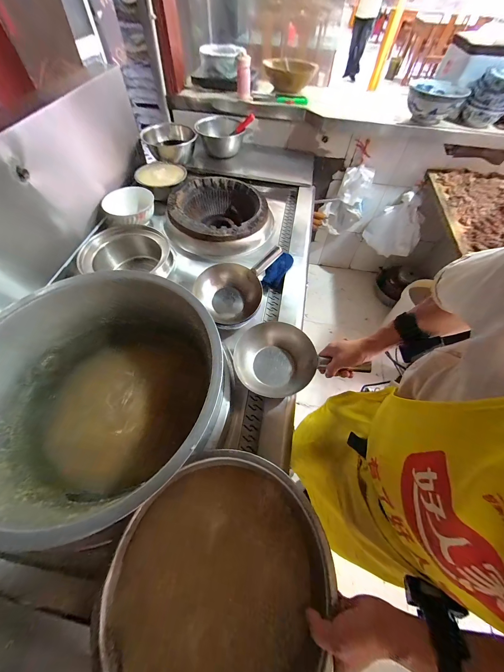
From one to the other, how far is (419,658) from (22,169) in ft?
4.101

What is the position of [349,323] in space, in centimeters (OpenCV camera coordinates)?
(69.9, -8.9, 170.8)

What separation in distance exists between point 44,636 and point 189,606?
0.326 m

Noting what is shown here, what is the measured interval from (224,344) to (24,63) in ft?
6.864

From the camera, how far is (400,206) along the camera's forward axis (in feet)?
4.845

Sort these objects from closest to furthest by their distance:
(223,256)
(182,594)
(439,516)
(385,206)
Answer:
1. (439,516)
2. (182,594)
3. (223,256)
4. (385,206)

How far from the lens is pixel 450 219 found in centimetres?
118.5

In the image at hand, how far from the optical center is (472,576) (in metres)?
0.237

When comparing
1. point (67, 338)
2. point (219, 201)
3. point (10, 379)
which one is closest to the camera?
point (10, 379)

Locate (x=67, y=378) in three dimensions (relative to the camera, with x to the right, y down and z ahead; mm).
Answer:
(-554, 129, 717)

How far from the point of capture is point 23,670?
1.326 feet

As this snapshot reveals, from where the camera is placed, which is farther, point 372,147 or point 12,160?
point 372,147

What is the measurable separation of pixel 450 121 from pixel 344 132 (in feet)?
1.709

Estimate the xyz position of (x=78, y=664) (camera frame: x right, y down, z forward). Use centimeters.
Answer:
(-31.5, 59.7, 43.3)

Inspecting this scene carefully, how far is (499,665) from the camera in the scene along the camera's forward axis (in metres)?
0.270

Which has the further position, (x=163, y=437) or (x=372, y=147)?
(x=372, y=147)

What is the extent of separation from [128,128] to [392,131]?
4.327ft

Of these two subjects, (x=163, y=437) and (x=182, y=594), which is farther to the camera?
(x=163, y=437)

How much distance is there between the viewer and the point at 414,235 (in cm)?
159.0

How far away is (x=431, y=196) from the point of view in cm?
140.1

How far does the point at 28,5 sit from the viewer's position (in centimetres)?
119.9

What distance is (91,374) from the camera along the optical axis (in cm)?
74.2

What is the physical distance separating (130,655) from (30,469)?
0.445 metres
